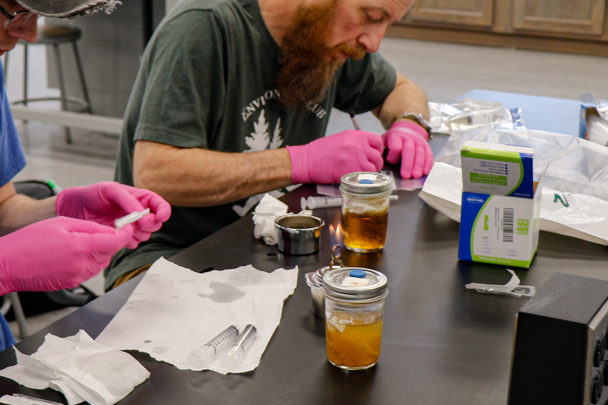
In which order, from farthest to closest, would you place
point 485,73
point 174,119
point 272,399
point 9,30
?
1. point 485,73
2. point 174,119
3. point 9,30
4. point 272,399

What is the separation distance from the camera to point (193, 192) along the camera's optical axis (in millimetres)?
1689

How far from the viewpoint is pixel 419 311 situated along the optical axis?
1.21 m

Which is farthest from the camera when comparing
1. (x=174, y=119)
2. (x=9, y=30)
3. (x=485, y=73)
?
(x=485, y=73)

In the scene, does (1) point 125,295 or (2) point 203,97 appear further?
(2) point 203,97

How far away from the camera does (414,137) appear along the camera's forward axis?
179cm

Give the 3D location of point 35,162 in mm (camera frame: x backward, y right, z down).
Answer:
(-4049, -1109, -167)

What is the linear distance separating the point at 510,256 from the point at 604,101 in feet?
2.89

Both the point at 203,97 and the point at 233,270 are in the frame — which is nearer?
the point at 233,270

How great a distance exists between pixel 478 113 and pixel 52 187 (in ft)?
3.43

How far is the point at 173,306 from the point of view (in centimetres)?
119

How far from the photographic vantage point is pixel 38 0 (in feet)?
3.75

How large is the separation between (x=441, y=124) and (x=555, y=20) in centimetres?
431

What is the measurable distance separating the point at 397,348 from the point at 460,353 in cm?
7

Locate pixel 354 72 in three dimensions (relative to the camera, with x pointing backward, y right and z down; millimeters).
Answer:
(-2140, 106, -279)

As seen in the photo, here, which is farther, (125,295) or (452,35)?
(452,35)

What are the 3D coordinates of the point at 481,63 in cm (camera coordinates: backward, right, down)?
(-592, 104, -82)

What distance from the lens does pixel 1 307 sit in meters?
2.44

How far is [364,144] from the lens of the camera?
1669 millimetres

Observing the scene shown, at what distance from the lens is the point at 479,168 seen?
51.9 inches

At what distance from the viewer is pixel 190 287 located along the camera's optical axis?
123 cm

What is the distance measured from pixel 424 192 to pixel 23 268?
663 mm

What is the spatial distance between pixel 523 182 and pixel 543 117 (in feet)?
2.67
